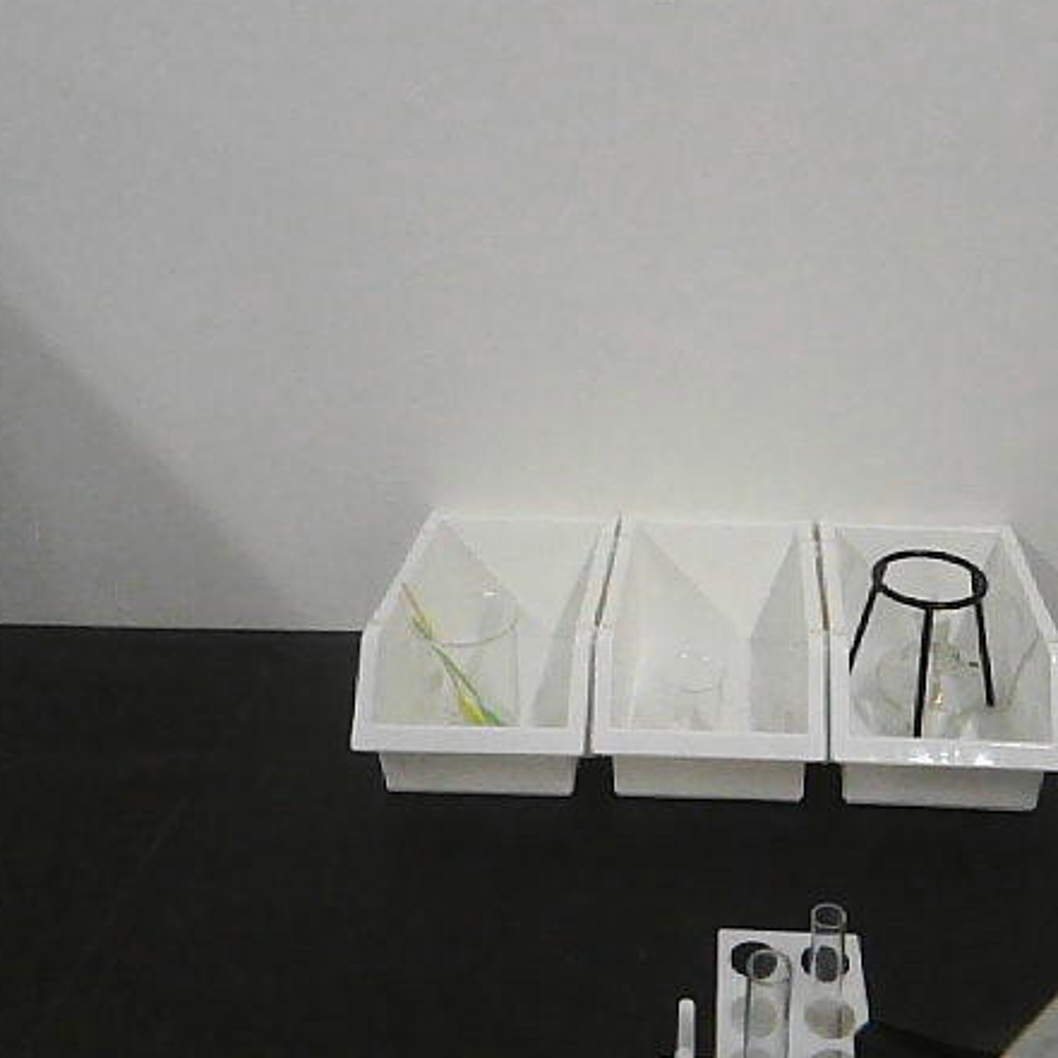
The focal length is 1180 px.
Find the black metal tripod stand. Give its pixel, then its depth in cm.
(980, 576), 93.9 cm
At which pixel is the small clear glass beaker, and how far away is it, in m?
(692, 682), 0.926 m
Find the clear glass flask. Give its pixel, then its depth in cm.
(948, 706), 89.0 cm
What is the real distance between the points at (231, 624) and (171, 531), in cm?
9.4
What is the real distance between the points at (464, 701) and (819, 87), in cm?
51.0
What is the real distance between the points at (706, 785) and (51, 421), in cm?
60.5
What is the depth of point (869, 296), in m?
0.877
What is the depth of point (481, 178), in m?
0.855
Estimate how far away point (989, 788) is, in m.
0.794
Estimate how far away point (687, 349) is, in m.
0.905
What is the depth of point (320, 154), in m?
0.859
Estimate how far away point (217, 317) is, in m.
0.913
